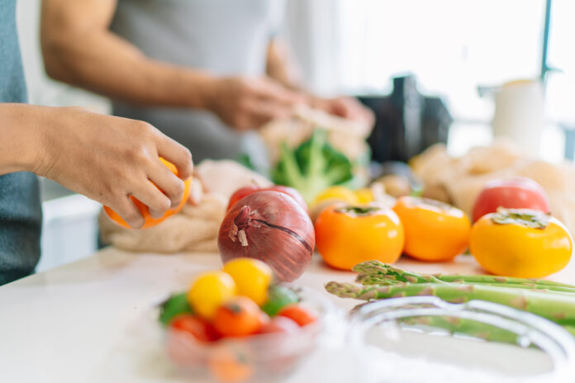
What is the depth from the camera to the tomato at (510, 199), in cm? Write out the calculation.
Edges: (472, 206), (547, 197)
True size parallel to the image plane ≈ 7.7 cm
Size in the image = √((547 − 472)² + (206 − 197)²) = 76 px
Focal length ≈ 560 px
Depth = focal length × true size ÷ size in the image = 560 × 7.7 ÷ 76 = 56.7 cm
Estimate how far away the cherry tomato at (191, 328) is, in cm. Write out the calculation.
Edges: (173, 318), (217, 339)
True size parallel to the image plane ≈ 2.7 cm
Size in the image = √((217 − 173)² + (339 − 318)²) = 49 px
Depth = focal length × true size ÷ size in the image = 560 × 2.7 ÷ 49 = 30.9 cm
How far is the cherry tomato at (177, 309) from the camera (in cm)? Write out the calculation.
Edges: (159, 319), (190, 304)
True size parallel to the image plane ≈ 2.1 cm
Size in the image = √((190 − 159)² + (319 − 304)²) = 34 px
Depth = focal length × true size ÷ size in the image = 560 × 2.1 ÷ 34 = 34.6 cm
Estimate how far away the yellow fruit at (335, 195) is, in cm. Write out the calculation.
Edges: (313, 200), (358, 200)
True size parallel to the image plane ≈ 5.3 cm
Size in the image = 358 − 313 = 45 px
Depth = focal length × true size ÷ size in the image = 560 × 5.3 ÷ 45 = 66.0 cm
